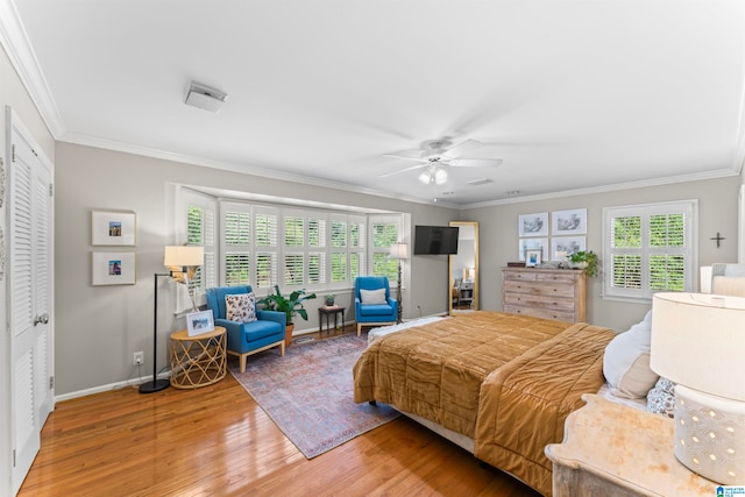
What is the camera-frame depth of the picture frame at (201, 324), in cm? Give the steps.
Edge pixels: (186, 325), (214, 321)
Actual span across the line of sight ≈ 30.3 cm
Span in pixels = sqrt((214 - 186)^2 + (325 - 321)^2) = 28 px
Focal length ≈ 320 px
Depth = focal length * actual span / span in pixels = 320 * 30.3 / 28 = 346.3 cm
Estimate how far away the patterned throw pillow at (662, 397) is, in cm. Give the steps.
Edge pixels: (662, 377), (662, 415)
Actual span across the line of sight ≈ 18.5 cm
Span in pixels = 415 - 377 = 38 px
Depth = focal length * actual span / span in pixels = 320 * 18.5 / 38 = 155.8 cm
